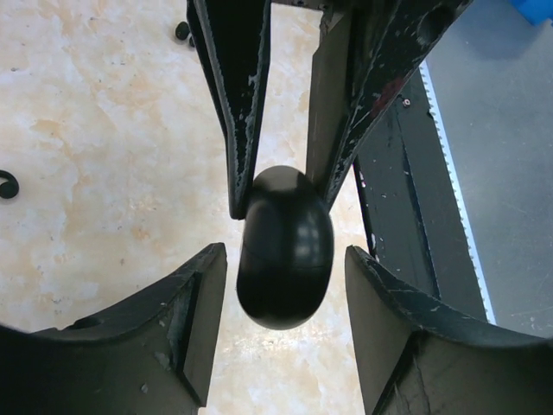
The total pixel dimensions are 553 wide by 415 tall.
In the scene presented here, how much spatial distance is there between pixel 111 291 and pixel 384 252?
0.809 ft

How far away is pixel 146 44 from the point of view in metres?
0.353

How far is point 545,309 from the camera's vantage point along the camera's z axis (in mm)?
406

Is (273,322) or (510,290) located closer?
(273,322)

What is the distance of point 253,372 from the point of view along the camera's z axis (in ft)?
0.966

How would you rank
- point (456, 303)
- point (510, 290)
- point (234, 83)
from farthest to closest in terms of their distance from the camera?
1. point (510, 290)
2. point (456, 303)
3. point (234, 83)

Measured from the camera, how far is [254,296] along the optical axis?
10.3cm

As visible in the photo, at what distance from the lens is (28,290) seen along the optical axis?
262 millimetres

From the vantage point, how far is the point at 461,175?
42.8 centimetres

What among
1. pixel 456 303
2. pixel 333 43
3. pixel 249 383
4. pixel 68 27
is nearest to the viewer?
pixel 333 43

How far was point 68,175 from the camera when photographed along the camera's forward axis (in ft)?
0.965

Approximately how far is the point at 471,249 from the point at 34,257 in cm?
40.6

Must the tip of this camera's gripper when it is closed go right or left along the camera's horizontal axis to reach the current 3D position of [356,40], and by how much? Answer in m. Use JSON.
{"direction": "right", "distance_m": 0.019}

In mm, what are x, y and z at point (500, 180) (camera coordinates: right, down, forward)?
(272, -33, 446)

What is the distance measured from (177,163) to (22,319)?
0.161m

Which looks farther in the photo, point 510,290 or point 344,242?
point 510,290

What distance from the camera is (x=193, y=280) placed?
0.103m

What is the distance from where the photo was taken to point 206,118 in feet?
1.145

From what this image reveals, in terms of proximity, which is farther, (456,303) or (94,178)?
(456,303)

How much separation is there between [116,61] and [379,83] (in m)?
0.310

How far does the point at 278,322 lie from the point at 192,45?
33.1 cm

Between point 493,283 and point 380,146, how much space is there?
190mm

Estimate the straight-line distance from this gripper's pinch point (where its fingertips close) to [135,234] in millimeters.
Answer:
187

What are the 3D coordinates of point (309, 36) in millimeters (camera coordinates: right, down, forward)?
(38, -195, 424)

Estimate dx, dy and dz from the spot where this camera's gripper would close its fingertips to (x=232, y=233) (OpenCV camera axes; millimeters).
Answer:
(-40, 3, 175)

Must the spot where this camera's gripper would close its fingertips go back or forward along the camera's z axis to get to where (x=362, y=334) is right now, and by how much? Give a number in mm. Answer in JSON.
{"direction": "back", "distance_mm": 40}

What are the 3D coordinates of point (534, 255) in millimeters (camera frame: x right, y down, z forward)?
(300, 56, 426)
